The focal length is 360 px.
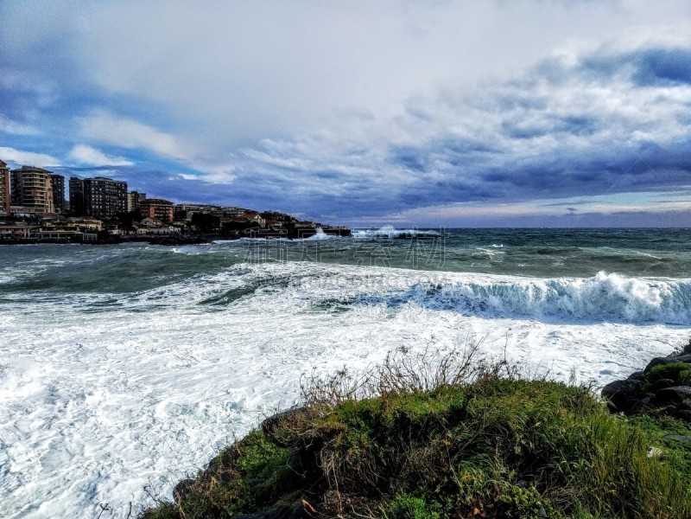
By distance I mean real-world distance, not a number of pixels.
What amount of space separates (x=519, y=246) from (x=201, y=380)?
143 feet

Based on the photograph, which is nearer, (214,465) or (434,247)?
(214,465)

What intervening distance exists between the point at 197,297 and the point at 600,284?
15.7 metres

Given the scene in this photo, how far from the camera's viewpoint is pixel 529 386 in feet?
13.4

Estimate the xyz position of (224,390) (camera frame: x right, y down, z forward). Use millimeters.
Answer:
(-2173, 2343, 6477)

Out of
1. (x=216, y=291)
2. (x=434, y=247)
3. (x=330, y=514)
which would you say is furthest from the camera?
(x=434, y=247)

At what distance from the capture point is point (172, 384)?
22.0 feet

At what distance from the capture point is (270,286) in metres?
17.2

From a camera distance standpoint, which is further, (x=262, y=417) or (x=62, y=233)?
(x=62, y=233)

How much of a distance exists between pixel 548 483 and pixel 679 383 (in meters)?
4.28

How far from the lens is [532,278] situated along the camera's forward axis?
19.4 m

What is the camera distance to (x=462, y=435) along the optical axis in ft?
9.32

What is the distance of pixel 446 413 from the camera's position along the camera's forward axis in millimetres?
3162

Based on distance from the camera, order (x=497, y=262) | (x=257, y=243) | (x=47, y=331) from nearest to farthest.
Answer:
(x=47, y=331) → (x=497, y=262) → (x=257, y=243)

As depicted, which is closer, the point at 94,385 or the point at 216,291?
the point at 94,385

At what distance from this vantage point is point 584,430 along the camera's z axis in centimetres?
282

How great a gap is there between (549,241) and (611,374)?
167ft

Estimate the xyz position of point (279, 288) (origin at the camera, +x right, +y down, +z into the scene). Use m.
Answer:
(-3.08, 1.35, 16.86)

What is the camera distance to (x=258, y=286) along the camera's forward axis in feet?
56.8

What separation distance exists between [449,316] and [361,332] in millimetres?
3891

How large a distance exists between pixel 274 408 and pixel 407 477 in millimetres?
3689

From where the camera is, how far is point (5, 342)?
8.73m

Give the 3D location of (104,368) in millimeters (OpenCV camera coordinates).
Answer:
(-4853, 2204, 7297)
